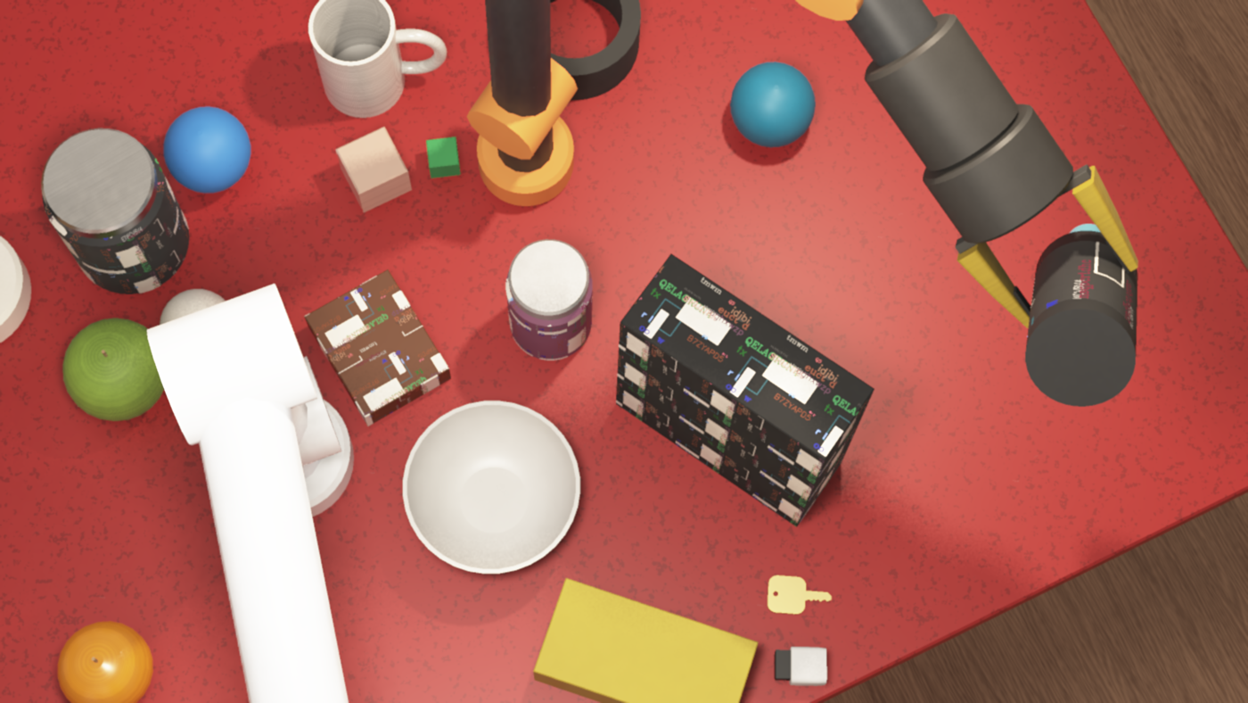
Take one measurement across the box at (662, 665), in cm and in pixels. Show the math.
Physical size ≈ 14.6 cm
Opposite edges: (548, 628), (741, 692)
Size in pixels = √((741 - 548)² + (692 - 628)²) = 203 px
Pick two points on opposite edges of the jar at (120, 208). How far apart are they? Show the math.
Physical size ≈ 8.6 cm
Opposite edges: (61, 238), (168, 184)
Size in pixels = √((168 - 61)² + (238 - 184)²) = 120 px
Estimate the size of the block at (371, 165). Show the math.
Physical size ≈ 5.3 cm
Opposite edges: (359, 138), (388, 200)
Size in pixels = √((388 - 359)² + (200 - 138)²) = 68 px
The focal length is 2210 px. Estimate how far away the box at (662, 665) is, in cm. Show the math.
Distance from the camera = focal length × physical size / size in pixels = 2210 × 14.6 / 203 = 158.9 cm
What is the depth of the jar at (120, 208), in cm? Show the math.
Distance from the camera = focal length × physical size / size in pixels = 2210 × 8.6 / 120 = 158.4 cm
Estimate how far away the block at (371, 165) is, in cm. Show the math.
Distance from the camera = focal length × physical size / size in pixels = 2210 × 5.3 / 68 = 172.2 cm
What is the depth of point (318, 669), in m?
1.273
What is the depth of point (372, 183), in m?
1.695
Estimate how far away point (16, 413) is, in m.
1.680
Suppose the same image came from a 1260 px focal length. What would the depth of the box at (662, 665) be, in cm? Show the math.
Distance from the camera = focal length × physical size / size in pixels = 1260 × 14.6 / 203 = 90.6 cm
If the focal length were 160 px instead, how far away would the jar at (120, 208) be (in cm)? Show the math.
Distance from the camera = focal length × physical size / size in pixels = 160 × 8.6 / 120 = 11.5 cm
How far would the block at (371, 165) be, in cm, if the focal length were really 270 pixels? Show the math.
Distance from the camera = focal length × physical size / size in pixels = 270 × 5.3 / 68 = 21.0 cm
